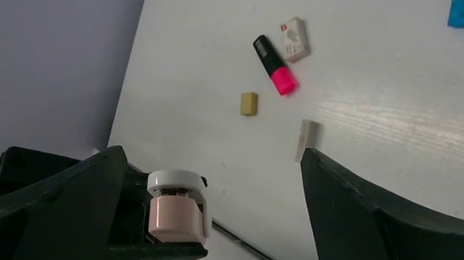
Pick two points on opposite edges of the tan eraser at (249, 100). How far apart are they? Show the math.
Actual size ≈ 3.4 cm
Edge pixels: (249, 92), (249, 115)
Apparent size = 115 - 92 = 23 px
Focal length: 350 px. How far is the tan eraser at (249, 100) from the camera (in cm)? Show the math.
Depth = focal length * actual size / apparent size = 350 * 3.4 / 23 = 51.7 cm
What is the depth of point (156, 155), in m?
0.674
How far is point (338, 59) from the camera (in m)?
0.430
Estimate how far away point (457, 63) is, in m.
0.337
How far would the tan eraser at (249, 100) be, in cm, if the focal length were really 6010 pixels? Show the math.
Depth = focal length * actual size / apparent size = 6010 * 3.4 / 23 = 888.4 cm
